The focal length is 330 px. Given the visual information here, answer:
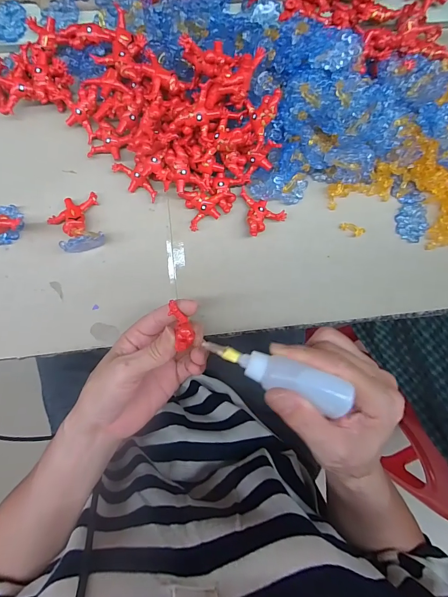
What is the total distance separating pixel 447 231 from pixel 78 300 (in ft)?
1.198

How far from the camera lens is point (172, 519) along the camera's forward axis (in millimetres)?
282

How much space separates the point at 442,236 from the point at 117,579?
0.391 metres

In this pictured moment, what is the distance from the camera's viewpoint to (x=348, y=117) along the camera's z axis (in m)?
0.288

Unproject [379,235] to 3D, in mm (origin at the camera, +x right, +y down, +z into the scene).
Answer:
(152, -66, 339)

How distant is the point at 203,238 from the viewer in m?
0.314

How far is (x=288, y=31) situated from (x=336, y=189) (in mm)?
144

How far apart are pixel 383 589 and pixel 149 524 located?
17.1 cm

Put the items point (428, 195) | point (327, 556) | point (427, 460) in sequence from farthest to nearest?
point (427, 460), point (428, 195), point (327, 556)

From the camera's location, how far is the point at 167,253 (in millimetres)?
315

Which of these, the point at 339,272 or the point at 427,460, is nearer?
the point at 339,272

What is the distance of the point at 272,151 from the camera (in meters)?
0.284

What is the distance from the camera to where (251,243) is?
32.4 centimetres

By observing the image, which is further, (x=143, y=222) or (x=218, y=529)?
(x=143, y=222)

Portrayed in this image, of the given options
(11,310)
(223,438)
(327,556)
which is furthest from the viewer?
(223,438)

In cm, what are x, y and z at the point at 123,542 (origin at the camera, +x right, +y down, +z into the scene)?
(-7.4, 17.4, 25.6)

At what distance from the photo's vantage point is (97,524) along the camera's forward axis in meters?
0.268

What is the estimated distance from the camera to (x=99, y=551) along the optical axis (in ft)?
0.807

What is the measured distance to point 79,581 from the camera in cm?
22.2

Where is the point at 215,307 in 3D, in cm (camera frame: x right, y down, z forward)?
(-1.0, 0.6, 32.4)

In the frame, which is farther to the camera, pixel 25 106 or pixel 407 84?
pixel 407 84

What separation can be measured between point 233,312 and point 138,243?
115 millimetres

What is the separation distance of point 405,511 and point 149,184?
393 mm
